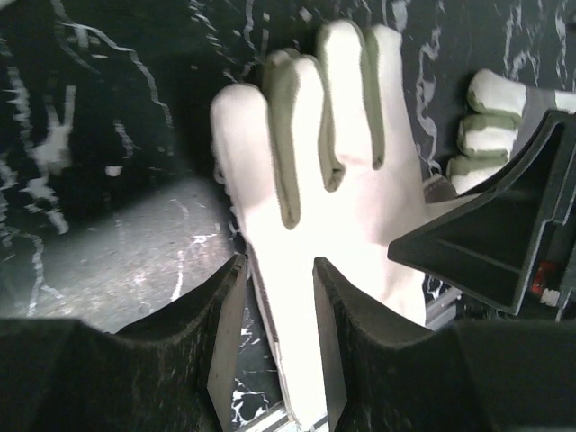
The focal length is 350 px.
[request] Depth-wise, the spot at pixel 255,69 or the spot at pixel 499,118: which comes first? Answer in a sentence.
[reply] The closer one is the spot at pixel 255,69.
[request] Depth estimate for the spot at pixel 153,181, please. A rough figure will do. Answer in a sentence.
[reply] It's roughly 0.18 metres from the lens.
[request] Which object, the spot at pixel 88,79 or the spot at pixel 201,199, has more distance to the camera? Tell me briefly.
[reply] Looks like the spot at pixel 201,199.
